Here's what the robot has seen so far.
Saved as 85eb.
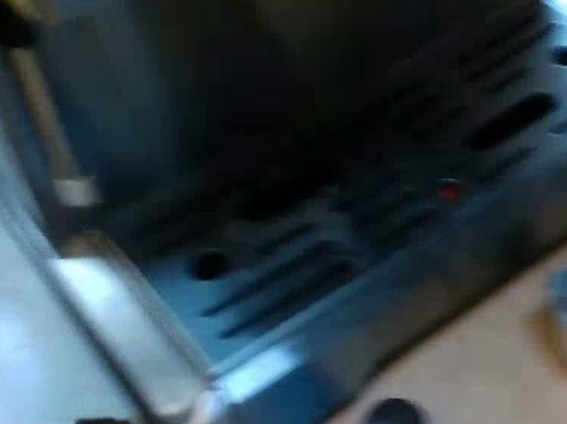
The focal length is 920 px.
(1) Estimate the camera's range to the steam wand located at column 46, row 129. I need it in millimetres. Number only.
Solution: 403
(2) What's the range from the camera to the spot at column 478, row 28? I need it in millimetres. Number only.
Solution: 516
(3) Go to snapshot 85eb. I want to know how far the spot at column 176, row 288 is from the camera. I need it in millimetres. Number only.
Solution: 412
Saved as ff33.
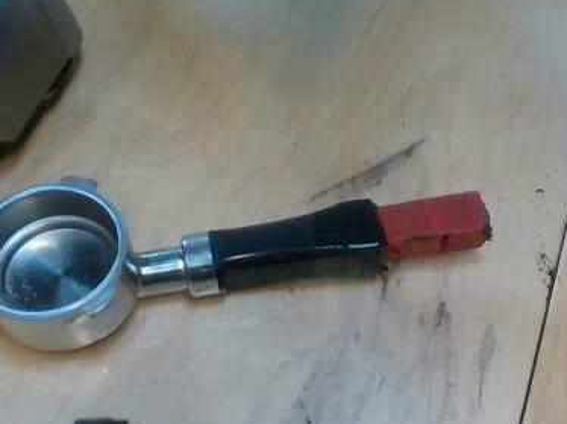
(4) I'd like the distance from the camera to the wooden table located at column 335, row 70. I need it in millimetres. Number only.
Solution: 471
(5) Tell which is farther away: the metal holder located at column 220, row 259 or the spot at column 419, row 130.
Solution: spot at column 419, row 130
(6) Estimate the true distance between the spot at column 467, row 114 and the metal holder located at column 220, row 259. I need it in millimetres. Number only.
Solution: 157
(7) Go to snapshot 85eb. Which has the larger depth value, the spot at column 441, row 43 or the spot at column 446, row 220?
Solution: spot at column 441, row 43
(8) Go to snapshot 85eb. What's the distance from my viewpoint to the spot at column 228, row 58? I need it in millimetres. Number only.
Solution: 439
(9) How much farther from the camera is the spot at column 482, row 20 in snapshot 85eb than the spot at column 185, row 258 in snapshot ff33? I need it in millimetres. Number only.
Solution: 140
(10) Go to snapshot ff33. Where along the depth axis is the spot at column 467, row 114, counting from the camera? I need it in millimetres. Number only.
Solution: 456
